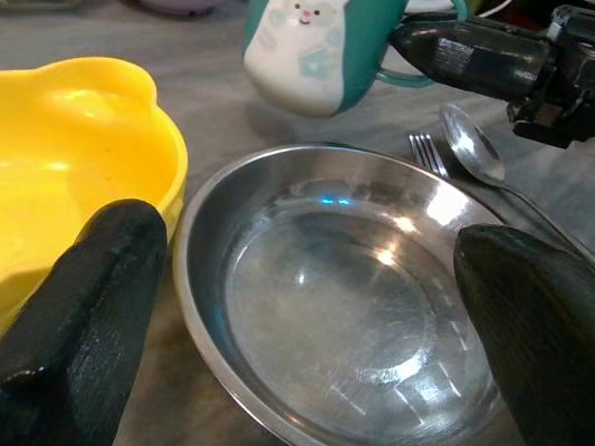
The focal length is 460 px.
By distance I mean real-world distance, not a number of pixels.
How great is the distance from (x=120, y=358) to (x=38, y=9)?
36.1cm

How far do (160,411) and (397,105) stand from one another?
27.7cm

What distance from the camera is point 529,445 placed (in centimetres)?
7.6

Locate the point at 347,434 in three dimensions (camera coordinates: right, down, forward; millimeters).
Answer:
(17, 71, 157)

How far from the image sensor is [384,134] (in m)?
0.31

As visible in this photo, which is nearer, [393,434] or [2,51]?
[393,434]

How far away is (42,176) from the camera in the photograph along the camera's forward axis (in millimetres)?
193

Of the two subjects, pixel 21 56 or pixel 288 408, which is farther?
pixel 21 56

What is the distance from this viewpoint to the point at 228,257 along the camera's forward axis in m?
0.19

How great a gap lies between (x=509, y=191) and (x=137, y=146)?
0.22 m

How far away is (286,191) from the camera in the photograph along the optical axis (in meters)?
0.21

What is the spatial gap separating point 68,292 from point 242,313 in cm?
11.8

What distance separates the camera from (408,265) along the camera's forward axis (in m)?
0.22

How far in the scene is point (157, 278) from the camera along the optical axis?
9.3cm

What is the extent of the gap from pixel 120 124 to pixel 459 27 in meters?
0.16

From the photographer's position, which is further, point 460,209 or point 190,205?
point 460,209

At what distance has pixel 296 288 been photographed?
0.19m

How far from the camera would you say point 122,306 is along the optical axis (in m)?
0.07

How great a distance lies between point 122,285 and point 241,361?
0.325ft

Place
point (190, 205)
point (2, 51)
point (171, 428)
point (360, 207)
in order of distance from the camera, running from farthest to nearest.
point (2, 51), point (360, 207), point (190, 205), point (171, 428)

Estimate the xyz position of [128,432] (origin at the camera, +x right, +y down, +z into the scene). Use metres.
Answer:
(-0.052, 0.064, 0.140)

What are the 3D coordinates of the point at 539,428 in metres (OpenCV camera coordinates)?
(0.038, 0.032, 0.073)

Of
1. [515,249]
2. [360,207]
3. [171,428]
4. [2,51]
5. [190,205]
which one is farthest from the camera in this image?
[2,51]
